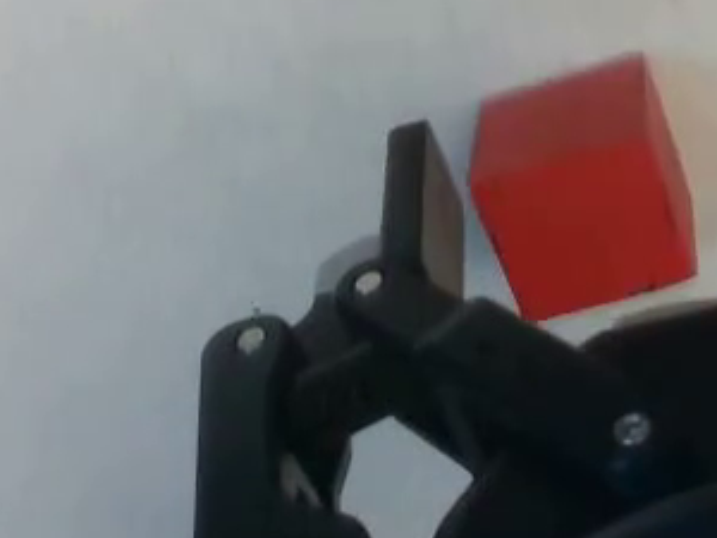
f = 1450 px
Prompt: How far back from the lens is pixel (620, 49), in millimetres?
Response: 400

Prompt: distance camera pixel (221, 113)
[millimetres]
Response: 431

Prompt: Which is nearest the camera out of pixel (51, 374) and pixel (711, 147)?
Response: pixel (711, 147)

Prompt: am i right that pixel (328, 147) is further from camera than pixel (579, 147)
Response: yes

Prompt: I'd like the distance from the camera to pixel (206, 173). [millimetres]
Response: 443

Prompt: Please determine how far apart pixel (328, 147) and pixel (206, 173) are. [millimetres]
Response: 39

Prompt: Give the 3D distance separating pixel (711, 147) and pixel (620, 49). [millimetres]
Response: 40

